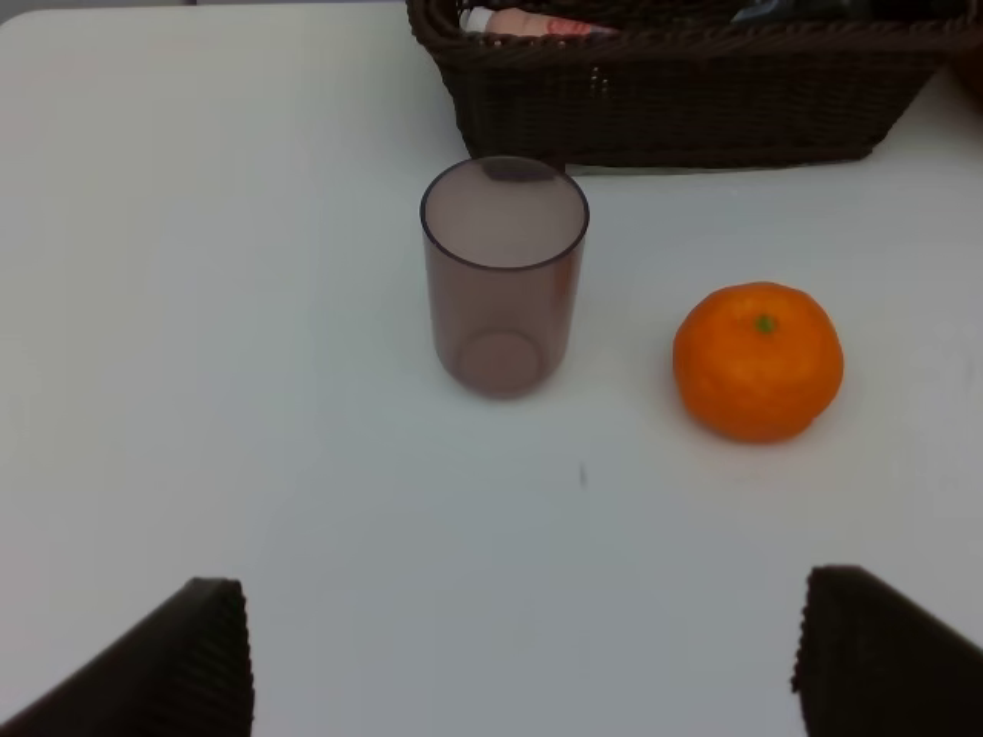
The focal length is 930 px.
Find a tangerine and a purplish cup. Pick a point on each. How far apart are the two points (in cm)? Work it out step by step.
Tangerine: pixel (757, 361), depth ≈ 40.2 cm
Purplish cup: pixel (504, 277), depth ≈ 36.9 cm
Offset across the image ≈ 11.4 cm
Depth offset = 40.2 - 36.9 = 3.3 cm
Distance = √(offset across the image² + depth offset²) = √(11.4² + 3.3²) = 11.9 cm
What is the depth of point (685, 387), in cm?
42.4
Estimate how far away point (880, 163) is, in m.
0.550
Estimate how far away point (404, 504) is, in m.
0.411
